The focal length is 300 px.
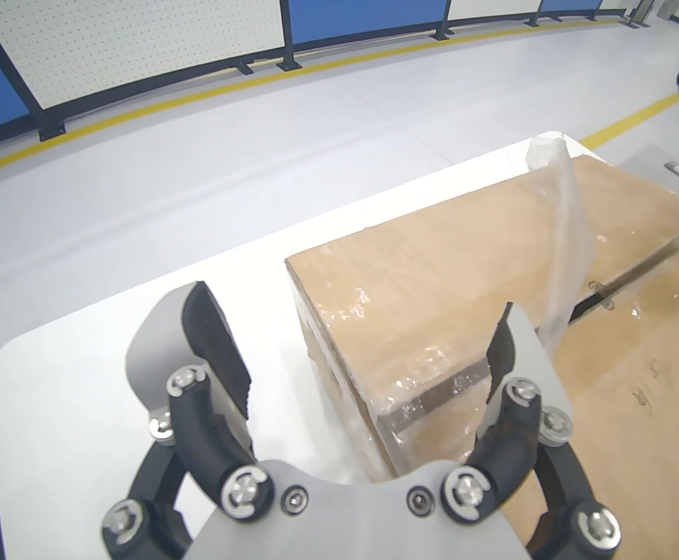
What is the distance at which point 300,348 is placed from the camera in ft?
1.09

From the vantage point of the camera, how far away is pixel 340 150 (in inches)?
63.55

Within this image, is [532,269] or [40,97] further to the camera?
[40,97]

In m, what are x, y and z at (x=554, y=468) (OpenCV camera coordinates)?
(0.054, 0.048, 0.067)

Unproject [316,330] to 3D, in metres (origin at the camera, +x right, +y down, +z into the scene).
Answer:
(-0.014, 0.030, 0.182)

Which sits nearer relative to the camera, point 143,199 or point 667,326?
point 667,326

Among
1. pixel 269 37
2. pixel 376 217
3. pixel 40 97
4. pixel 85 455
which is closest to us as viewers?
pixel 85 455

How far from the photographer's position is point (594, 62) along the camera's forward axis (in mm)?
2543

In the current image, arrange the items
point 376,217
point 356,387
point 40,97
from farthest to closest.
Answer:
point 40,97
point 376,217
point 356,387

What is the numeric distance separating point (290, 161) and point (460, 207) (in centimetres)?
147.5

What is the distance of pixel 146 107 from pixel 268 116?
2.450 feet

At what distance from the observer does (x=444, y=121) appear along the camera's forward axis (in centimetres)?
180.7

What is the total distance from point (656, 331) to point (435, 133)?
6.060 feet

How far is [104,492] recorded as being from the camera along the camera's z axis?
25.7 cm

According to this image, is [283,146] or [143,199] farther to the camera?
[283,146]

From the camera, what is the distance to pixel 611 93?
7.166 ft

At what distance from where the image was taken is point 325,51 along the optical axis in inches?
91.52

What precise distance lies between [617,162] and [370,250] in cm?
229.2

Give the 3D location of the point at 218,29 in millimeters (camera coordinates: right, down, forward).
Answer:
(-730, -1494, 1793)

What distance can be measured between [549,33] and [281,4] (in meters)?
2.90

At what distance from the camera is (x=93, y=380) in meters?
0.31

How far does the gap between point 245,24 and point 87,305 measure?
1.86m

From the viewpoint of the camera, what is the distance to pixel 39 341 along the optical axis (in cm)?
33.5
